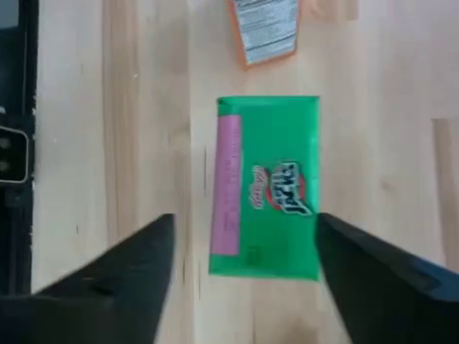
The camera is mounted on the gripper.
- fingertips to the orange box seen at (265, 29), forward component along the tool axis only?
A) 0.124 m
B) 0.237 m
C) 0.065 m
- A
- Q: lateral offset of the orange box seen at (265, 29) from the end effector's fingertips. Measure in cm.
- Right 1.6 cm.
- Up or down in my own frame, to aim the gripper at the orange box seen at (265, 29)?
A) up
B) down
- A
